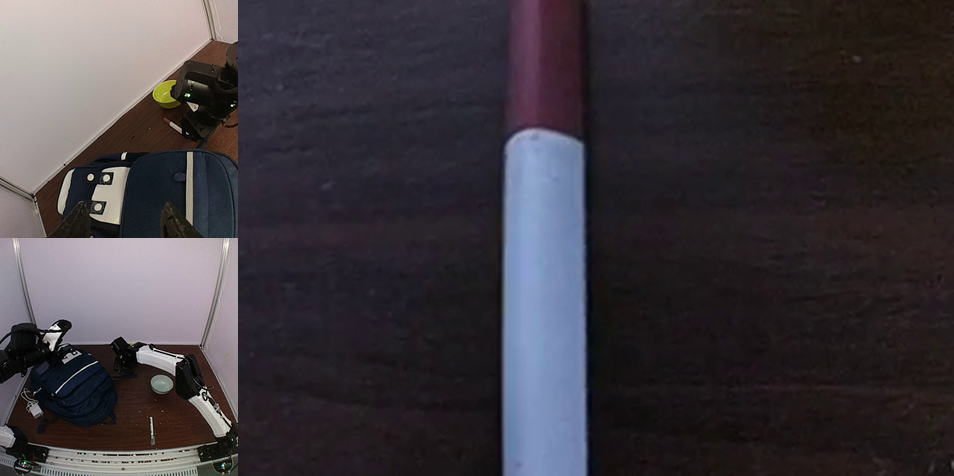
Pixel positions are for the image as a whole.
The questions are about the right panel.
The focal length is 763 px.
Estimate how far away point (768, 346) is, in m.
0.12
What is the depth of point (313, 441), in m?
0.13
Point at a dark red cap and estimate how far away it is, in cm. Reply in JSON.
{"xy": [548, 57], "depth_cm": 11.9}
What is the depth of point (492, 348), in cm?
12.4
